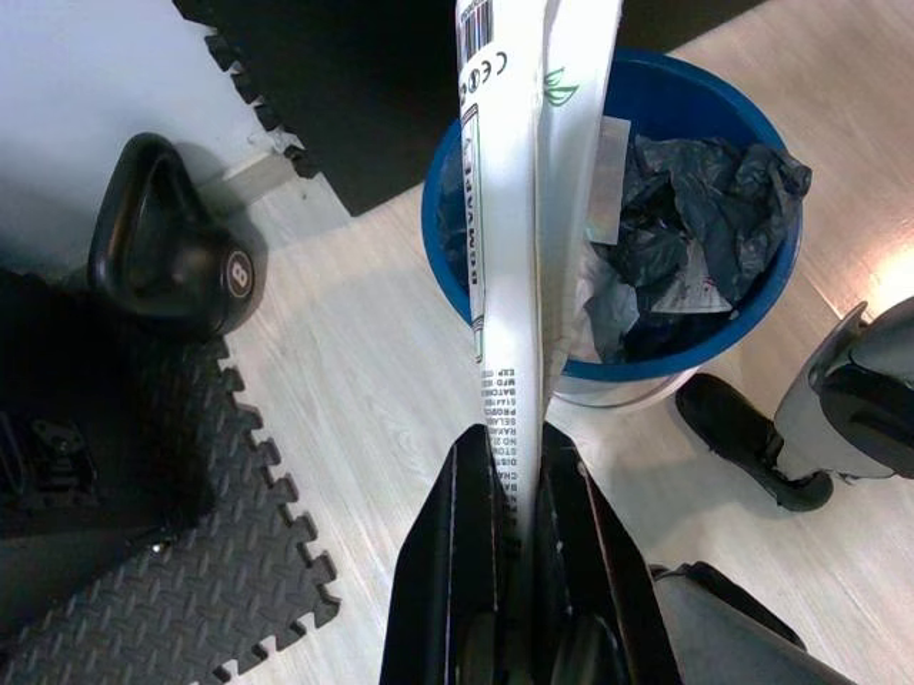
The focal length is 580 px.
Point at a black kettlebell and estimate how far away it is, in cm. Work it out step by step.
Location: (164, 237)
Edge pixels: (108, 184), (216, 335)
Apparent size = √((216 − 108)² + (335 − 184)²) = 186 px
Real size ≈ 22.7 cm
Depth = focal length × real size / apparent size = 580 × 22.7 / 186 = 70.8 cm
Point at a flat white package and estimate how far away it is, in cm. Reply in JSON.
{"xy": [520, 214], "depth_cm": 8.0}
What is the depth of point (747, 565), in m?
0.634
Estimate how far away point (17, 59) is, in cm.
53.3
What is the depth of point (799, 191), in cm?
41.4
